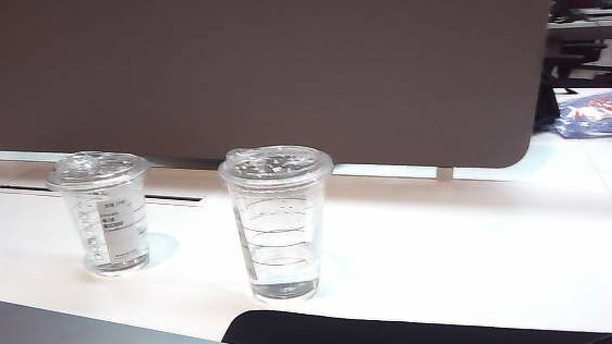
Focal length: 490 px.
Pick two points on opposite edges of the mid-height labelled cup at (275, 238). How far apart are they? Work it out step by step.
Actual size ≈ 13.2 cm
Edges: (275, 146), (275, 298)
Size in pixels = 298 − 146 = 152 px
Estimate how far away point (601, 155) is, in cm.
75.9
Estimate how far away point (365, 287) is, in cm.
45.6
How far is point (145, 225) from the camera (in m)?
0.509
